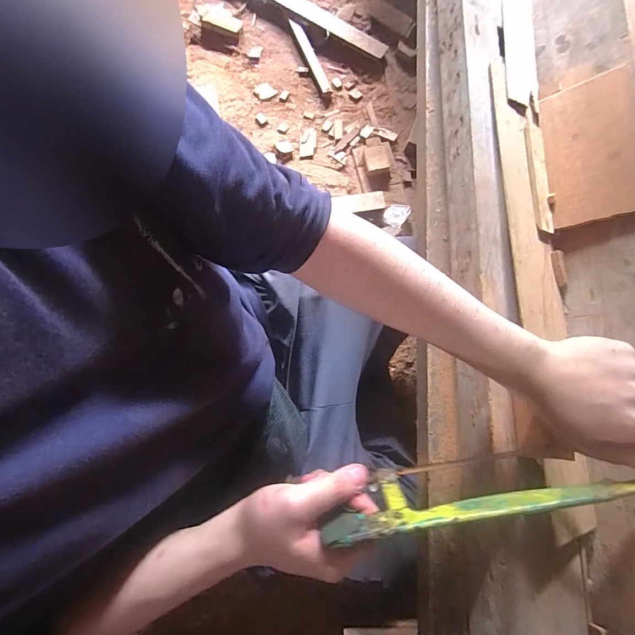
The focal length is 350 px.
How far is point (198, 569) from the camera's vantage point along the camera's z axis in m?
0.296

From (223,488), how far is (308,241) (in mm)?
258

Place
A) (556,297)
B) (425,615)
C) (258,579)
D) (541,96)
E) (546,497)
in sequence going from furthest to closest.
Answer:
(258,579) → (541,96) → (556,297) → (425,615) → (546,497)

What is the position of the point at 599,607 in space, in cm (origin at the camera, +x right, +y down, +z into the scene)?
(33.1, 33.9, 41.4)

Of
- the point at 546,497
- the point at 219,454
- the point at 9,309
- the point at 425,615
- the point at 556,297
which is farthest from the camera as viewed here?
the point at 556,297

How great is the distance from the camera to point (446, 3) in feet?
1.730

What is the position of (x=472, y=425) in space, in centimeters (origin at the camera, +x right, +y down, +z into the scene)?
(18.7, 12.9, 42.4)

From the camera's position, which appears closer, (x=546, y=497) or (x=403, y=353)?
(x=546, y=497)

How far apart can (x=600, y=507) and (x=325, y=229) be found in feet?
1.541

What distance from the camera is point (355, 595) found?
66.1 cm

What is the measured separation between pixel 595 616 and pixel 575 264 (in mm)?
426

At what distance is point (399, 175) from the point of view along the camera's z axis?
83.6 cm

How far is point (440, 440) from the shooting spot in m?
0.448

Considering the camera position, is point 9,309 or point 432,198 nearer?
point 9,309

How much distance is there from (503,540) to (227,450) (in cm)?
31.3

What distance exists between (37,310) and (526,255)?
0.494 m

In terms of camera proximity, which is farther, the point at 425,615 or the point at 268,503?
the point at 425,615

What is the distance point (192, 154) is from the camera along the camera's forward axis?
232 mm

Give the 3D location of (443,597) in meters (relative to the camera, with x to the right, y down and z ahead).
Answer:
(0.149, 0.328, 0.419)

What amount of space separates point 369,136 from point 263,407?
73.0cm

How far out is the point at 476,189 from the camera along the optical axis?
45.2cm

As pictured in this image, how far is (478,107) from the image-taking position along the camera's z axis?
0.469 meters

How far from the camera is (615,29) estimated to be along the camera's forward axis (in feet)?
1.524
